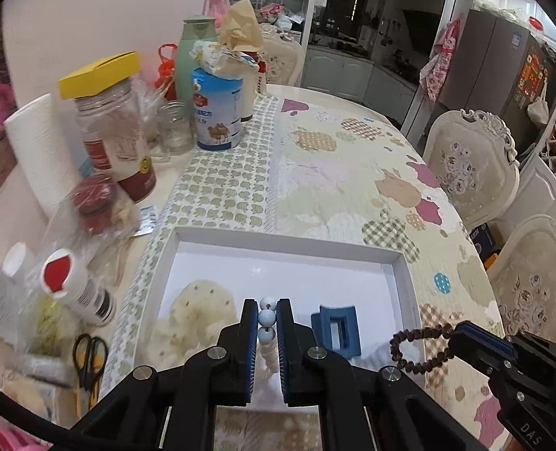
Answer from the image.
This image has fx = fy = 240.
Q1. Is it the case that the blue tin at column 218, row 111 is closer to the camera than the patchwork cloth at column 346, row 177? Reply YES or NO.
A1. YES

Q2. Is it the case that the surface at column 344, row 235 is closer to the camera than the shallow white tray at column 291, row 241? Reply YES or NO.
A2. NO

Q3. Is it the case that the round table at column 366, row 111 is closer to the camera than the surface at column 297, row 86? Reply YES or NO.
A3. YES

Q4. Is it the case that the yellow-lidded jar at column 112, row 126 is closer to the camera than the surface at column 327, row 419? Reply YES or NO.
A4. NO

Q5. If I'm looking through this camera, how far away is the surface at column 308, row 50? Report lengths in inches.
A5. 98.4in

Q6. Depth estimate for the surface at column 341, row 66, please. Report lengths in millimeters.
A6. 2646mm

